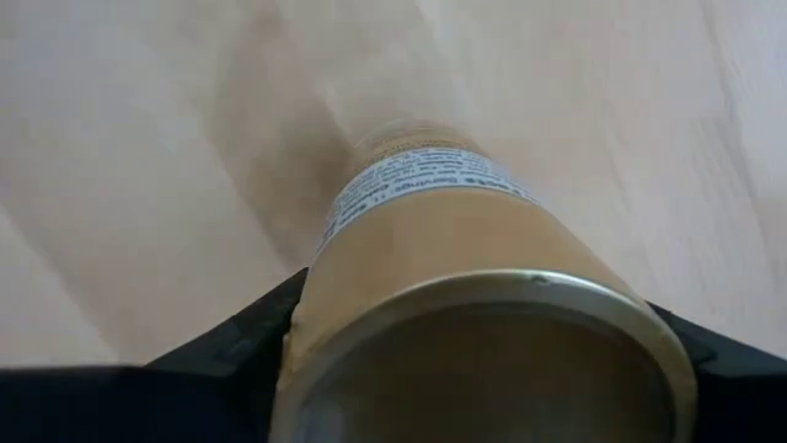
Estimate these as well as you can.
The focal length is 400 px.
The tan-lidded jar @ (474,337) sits 5 centimetres from the gripper's fingertips.
